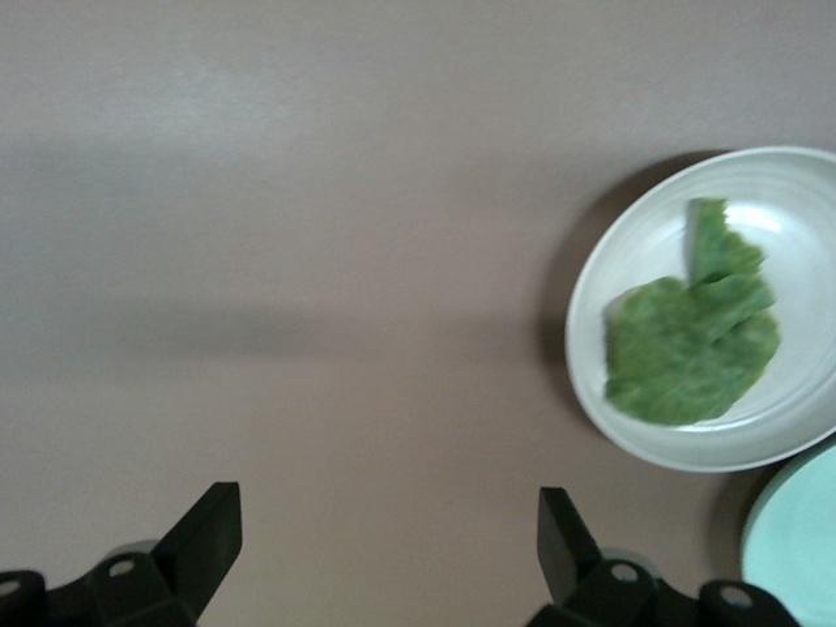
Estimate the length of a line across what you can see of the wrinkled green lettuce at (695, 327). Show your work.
True span ≈ 12.3 cm
Edge pixels: (624, 412), (760, 252)
Span in pixels = √((760 - 624)² + (412 - 252)²) = 210 px
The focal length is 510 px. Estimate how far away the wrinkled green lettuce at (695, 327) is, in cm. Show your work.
Depth = focal length · true span / span in pixels = 510 · 12.3 / 210 = 29.9 cm
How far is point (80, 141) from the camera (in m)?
0.29
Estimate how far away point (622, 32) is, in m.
0.27
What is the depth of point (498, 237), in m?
0.30
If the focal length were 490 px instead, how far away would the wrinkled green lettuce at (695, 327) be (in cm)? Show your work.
Depth = focal length · true span / span in pixels = 490 · 12.3 / 210 = 28.7 cm
